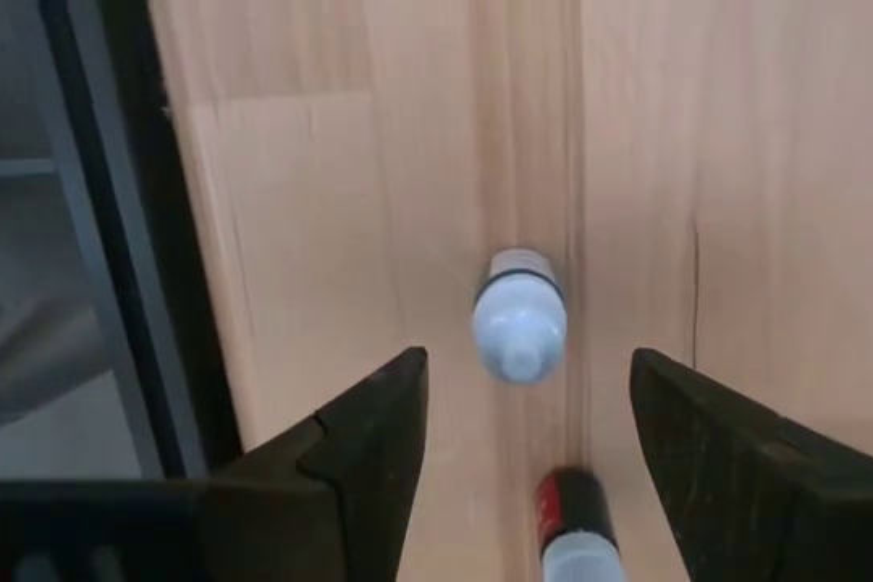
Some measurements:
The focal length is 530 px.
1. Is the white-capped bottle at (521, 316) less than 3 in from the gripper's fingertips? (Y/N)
Y.
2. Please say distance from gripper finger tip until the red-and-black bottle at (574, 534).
Right now, the red-and-black bottle at (574, 534) is 38 mm from the gripper tips.
